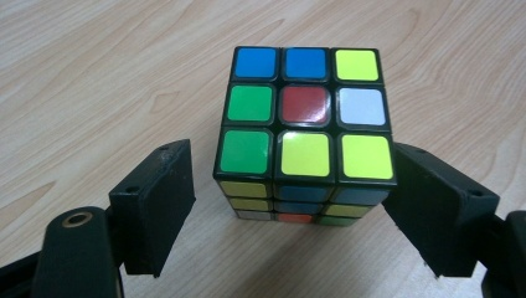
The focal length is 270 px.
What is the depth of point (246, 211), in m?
0.101
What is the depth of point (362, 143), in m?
0.075
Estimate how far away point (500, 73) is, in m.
0.163
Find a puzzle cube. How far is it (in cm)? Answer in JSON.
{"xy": [304, 170], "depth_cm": 7.3}
